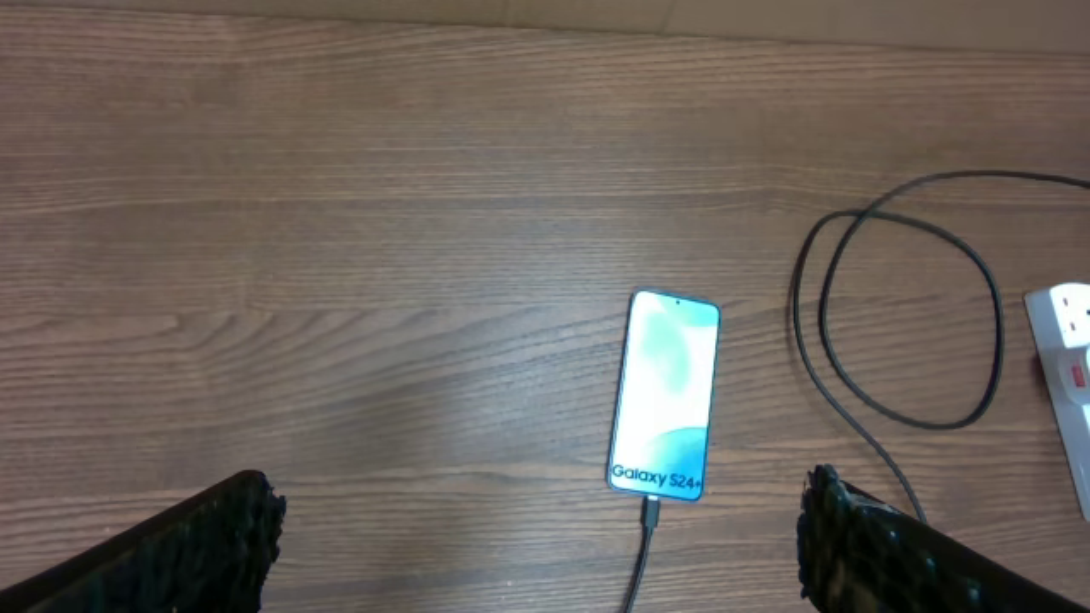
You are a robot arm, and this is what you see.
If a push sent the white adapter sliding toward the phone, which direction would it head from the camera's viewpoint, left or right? Left
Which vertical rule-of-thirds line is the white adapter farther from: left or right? Left
